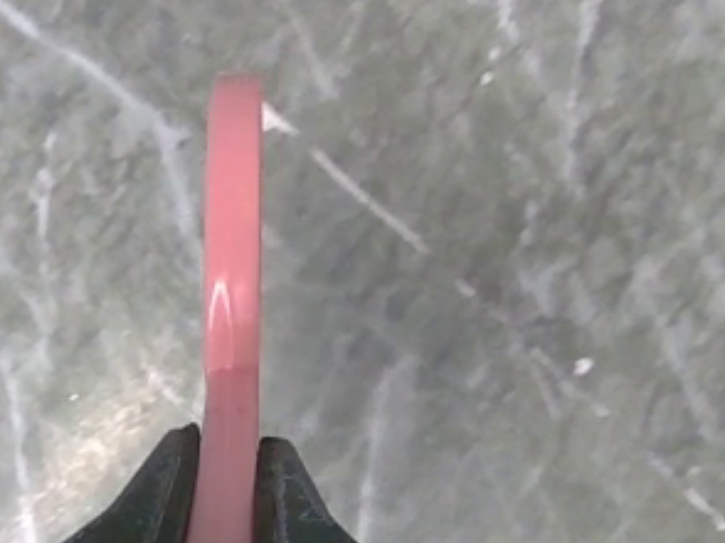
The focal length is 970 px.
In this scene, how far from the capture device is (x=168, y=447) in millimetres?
126

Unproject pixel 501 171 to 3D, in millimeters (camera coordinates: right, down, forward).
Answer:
(55, -39, 397)

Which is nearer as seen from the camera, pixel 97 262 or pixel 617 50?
pixel 97 262

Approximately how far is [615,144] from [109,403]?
22.7cm

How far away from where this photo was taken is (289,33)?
15.47 inches

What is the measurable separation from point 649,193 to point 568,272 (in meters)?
0.05

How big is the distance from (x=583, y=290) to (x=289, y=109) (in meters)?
0.14

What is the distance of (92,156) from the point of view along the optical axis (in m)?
0.38

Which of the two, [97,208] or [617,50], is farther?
[617,50]

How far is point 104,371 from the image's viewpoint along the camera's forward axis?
0.37 metres

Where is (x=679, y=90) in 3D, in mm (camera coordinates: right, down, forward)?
(127, -72, 409)

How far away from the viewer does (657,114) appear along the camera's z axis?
16.01 inches

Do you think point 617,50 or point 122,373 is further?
point 617,50

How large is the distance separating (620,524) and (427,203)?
149 mm

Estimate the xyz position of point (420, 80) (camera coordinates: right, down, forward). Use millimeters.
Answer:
(22, -76, 397)

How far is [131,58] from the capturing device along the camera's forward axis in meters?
0.39

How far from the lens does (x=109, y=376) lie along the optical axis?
37.1 cm

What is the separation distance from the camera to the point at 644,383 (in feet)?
1.30

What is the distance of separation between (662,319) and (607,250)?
0.04m

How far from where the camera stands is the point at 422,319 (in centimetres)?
38.8
